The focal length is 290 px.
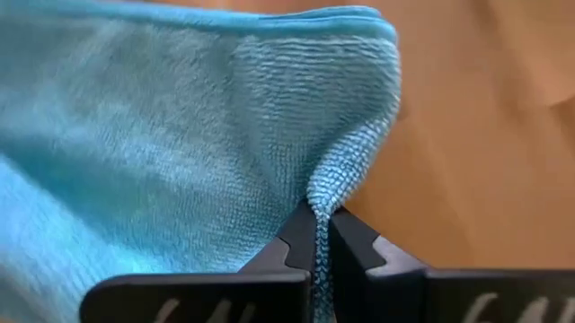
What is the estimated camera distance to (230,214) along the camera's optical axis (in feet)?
0.402

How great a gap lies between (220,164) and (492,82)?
0.111 meters

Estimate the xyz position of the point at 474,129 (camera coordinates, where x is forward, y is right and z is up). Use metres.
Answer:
(0.110, 0.069, 0.012)

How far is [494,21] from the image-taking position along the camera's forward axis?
0.108 m

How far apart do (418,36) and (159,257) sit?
143 mm

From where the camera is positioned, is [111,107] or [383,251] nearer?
[383,251]

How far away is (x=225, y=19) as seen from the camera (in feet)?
0.386

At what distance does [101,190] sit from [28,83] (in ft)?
0.217

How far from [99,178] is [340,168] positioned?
11.1cm

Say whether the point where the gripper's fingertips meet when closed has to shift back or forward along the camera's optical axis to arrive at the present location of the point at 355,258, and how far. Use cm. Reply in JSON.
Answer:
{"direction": "back", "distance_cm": 4.6}

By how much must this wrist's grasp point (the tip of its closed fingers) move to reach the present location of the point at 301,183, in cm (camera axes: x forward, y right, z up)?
(0.3, -0.7, 1.0)

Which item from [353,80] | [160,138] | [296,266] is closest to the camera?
[296,266]

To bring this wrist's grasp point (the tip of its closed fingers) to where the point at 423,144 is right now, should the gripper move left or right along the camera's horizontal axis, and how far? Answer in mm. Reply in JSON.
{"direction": "right", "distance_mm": 41}

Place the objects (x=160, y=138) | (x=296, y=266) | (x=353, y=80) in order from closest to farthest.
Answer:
(x=296, y=266) → (x=353, y=80) → (x=160, y=138)

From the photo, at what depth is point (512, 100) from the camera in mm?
107

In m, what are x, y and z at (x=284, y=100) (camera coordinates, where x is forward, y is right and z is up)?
(0.112, -0.003, 0.024)

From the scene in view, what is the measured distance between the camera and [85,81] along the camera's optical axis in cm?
13.5

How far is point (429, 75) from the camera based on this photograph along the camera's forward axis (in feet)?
0.367

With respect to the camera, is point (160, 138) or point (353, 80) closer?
point (353, 80)

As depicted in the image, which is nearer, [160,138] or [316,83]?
[316,83]

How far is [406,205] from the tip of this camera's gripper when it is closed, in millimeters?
35

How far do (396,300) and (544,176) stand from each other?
0.326 ft

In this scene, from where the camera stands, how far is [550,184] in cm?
10.6

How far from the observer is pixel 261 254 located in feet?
0.216

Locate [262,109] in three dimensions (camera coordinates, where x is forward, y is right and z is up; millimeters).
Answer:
(115, -11, 21)

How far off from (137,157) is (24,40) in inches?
3.32

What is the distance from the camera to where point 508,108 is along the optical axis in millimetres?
107
